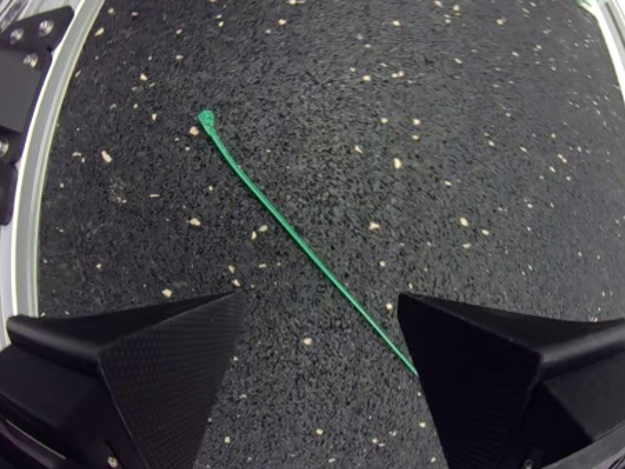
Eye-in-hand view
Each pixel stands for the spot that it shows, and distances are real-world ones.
What's the distance between pixel x=487, y=196 and pixel x=495, y=191? Round it. 1 centimetre
What's the distance between pixel x=84, y=170 and pixel x=264, y=251? Round it. 13 centimetres
What's the distance between pixel x=404, y=421 and pixel x=540, y=196? Round it. 20 centimetres
Does pixel x=84, y=170 or pixel x=487, y=196 sit farther from the camera? Pixel x=487, y=196
distance from camera to pixel x=264, y=251? Round it. 17 centimetres
Report the depth value at pixel x=404, y=421. Round it. 18 centimetres
